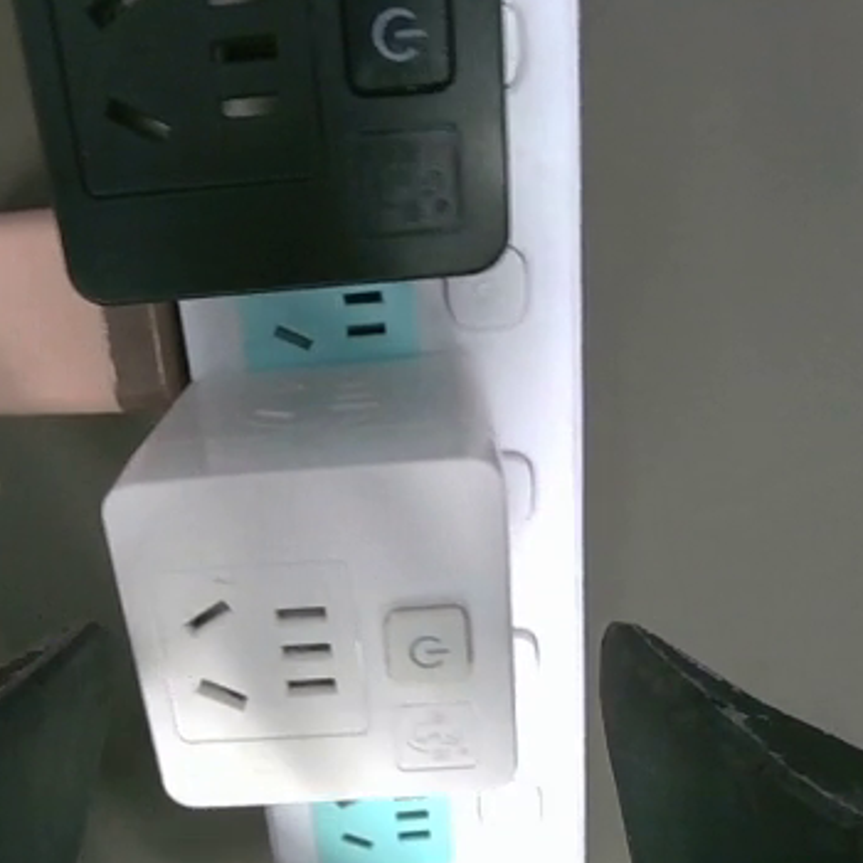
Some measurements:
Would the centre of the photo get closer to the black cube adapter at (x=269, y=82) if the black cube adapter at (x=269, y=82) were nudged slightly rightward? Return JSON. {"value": "yes"}
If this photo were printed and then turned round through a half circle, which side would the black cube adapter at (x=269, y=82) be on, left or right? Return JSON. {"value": "right"}
